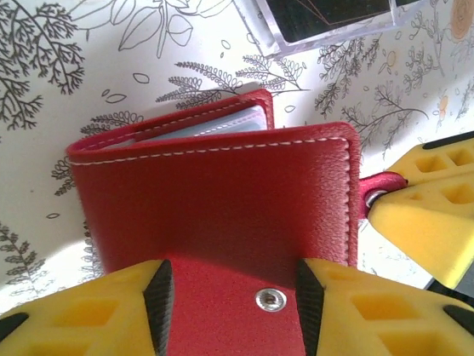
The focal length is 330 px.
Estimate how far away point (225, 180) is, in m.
0.083
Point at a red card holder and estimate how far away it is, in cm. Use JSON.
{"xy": [236, 206], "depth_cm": 8.6}
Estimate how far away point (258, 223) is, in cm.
8.7
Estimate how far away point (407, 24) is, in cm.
19.4
